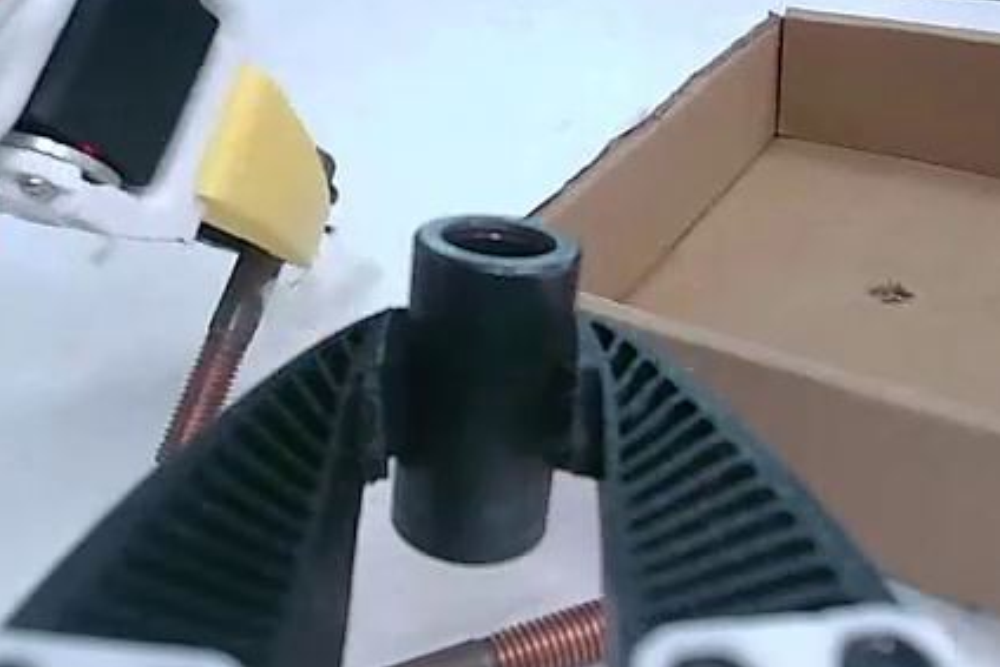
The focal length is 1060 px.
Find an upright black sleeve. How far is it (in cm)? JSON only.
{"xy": [487, 378], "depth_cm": 11.3}
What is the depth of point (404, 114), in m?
0.40
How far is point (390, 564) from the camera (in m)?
0.21
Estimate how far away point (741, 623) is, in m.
0.08
